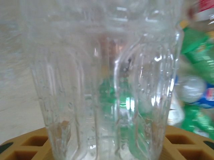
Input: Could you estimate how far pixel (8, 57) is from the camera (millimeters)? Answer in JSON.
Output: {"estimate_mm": 193}
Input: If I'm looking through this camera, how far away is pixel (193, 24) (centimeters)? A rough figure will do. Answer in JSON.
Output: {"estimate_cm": 32}
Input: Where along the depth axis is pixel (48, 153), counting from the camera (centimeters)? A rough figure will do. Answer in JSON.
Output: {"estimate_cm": 6}
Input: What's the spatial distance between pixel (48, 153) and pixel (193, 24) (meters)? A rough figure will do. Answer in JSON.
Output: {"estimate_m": 0.40}
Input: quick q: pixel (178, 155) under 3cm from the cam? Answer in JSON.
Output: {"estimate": false}
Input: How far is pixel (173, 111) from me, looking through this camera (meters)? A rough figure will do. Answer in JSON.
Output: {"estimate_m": 0.21}
